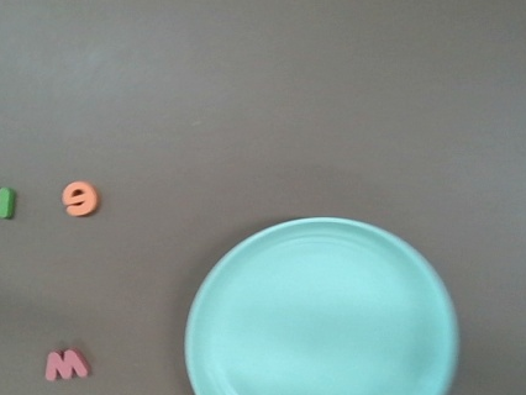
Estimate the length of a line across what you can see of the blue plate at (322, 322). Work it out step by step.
Physical span ≈ 20.0 cm
Opposite edges: (188, 365), (455, 320)
Apparent span = √((455 - 188)² + (365 - 320)²) = 271 px
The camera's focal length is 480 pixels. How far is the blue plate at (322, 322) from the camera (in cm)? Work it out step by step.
Depth = focal length · physical span / apparent span = 480 · 20.0 / 271 = 35.4 cm
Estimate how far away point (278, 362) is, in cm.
38.2
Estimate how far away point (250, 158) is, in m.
0.362
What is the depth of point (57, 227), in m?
0.383
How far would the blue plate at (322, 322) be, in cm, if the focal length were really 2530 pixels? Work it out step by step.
Depth = focal length · physical span / apparent span = 2530 · 20.0 / 271 = 186.7 cm
